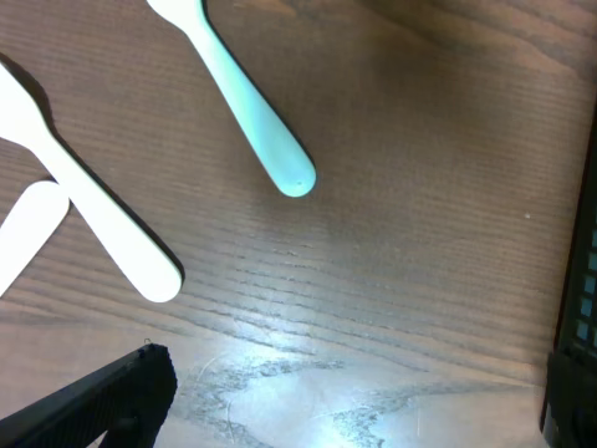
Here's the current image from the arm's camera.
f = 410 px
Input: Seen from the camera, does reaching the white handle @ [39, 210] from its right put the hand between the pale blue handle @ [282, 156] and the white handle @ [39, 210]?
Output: Yes.
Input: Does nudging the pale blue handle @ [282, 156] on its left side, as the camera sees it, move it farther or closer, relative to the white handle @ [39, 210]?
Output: Farther.
